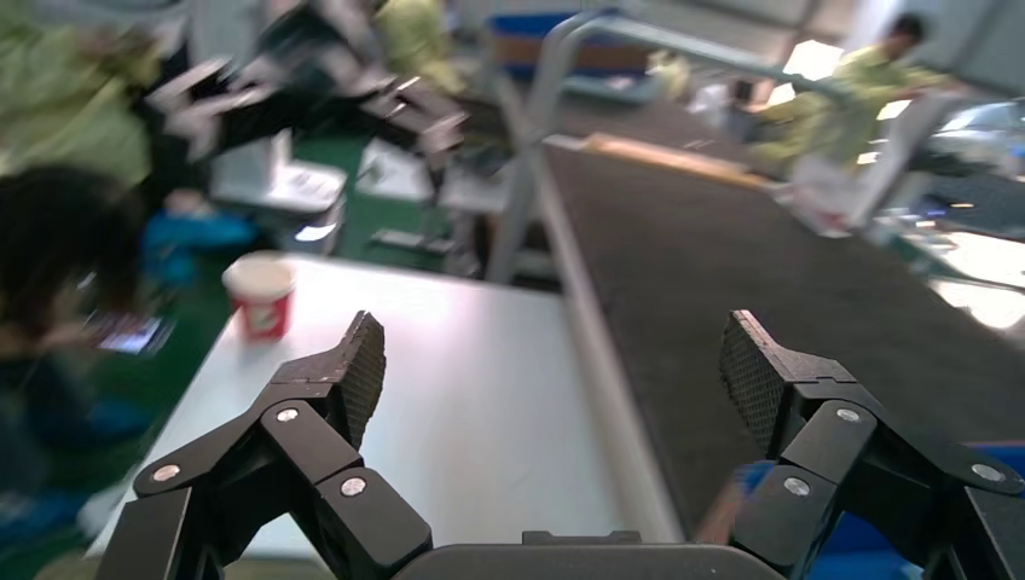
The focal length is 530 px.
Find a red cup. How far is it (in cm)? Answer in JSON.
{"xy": [260, 296], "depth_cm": 75.2}
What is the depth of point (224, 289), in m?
2.472
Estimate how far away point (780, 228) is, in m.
1.059
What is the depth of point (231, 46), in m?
2.151
